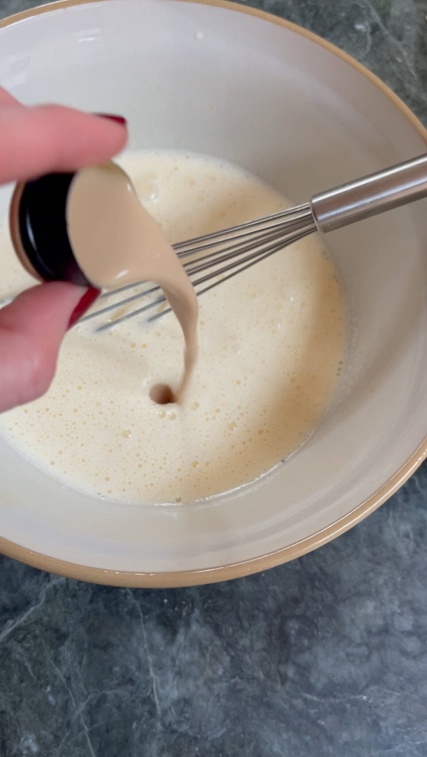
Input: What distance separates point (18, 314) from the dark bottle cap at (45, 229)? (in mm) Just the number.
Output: 35
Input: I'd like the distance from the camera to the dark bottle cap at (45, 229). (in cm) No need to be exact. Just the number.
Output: 27
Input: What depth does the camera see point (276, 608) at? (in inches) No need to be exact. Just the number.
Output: 14
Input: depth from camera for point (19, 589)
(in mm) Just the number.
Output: 359
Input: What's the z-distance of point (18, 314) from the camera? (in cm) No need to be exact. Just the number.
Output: 29
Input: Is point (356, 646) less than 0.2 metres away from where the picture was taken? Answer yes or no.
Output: no
